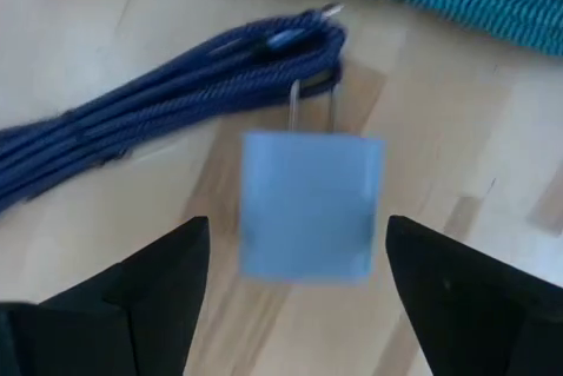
shift to point the jaws at the pale-blue cube at (309, 206) - 2 millimeters right; 6 millimeters up
